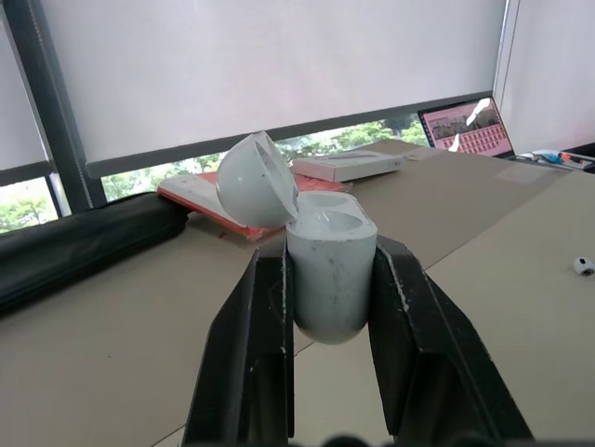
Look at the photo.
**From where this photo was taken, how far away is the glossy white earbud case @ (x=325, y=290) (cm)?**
Approximately 7.8 centimeters.

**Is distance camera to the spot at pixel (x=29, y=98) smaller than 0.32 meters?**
No.

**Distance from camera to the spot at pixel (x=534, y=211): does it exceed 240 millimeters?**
Yes.

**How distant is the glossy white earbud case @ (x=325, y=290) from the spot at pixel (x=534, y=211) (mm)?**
Approximately 471 millimeters.

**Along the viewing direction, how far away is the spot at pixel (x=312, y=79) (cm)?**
Approximately 84.9 centimeters.

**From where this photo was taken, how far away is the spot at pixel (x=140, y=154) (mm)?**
Approximately 660 millimeters.

